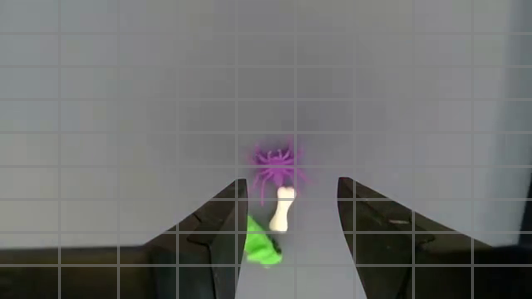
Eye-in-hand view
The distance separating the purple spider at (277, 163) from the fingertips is two centimetres.
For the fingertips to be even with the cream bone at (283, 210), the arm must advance two centimetres.
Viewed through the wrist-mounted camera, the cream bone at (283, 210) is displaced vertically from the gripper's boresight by two centimetres down.
